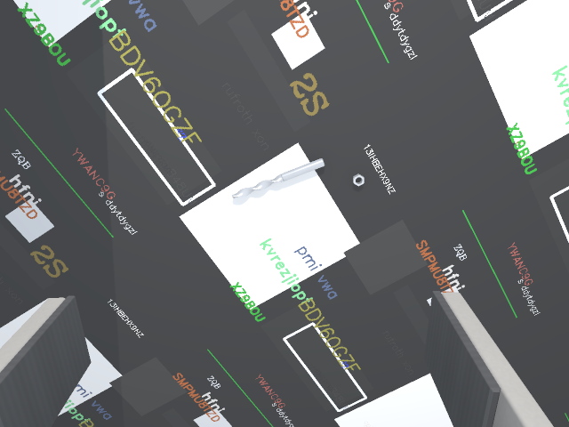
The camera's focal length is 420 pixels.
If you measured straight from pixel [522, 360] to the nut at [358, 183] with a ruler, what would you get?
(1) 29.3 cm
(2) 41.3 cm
1
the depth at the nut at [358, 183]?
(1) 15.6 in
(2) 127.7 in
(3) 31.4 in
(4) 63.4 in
1
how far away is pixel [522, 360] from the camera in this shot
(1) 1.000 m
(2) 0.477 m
2
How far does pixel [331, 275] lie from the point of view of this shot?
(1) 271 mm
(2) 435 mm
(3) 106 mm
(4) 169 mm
2
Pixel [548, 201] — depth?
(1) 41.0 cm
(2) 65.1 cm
1
